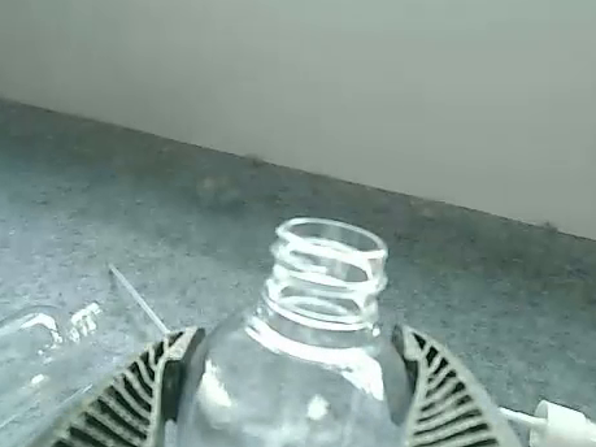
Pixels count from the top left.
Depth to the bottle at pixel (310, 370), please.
approximately 103 millimeters
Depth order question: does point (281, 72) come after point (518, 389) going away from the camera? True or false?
true
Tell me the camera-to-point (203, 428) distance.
approximately 102 millimeters
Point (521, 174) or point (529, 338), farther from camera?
point (521, 174)
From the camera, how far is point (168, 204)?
approximately 449 millimeters
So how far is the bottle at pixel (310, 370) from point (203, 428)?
approximately 21 millimeters
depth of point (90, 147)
approximately 534 millimeters
